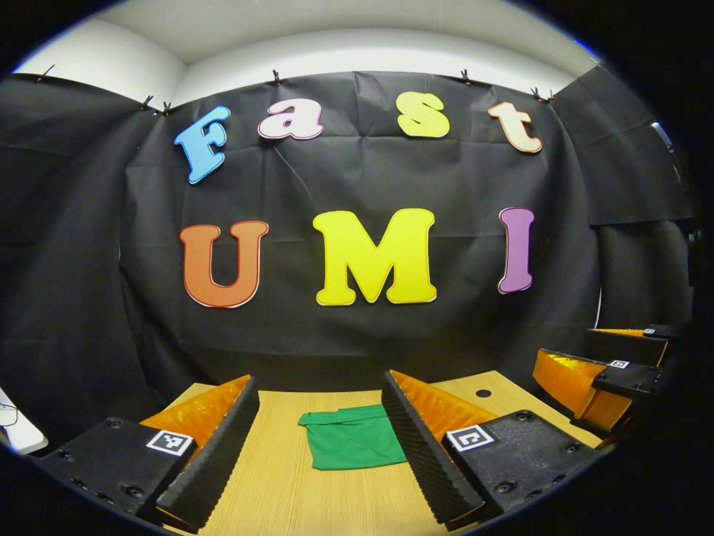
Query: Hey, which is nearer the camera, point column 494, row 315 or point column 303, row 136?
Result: Point column 303, row 136
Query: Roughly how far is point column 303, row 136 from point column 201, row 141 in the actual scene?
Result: Approximately 30.0 cm
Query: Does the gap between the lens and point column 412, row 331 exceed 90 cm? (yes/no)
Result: No
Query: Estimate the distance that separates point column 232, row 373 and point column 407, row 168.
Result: Approximately 77.3 cm
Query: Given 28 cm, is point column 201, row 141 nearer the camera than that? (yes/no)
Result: No
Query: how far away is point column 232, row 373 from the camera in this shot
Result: Approximately 52.4 cm
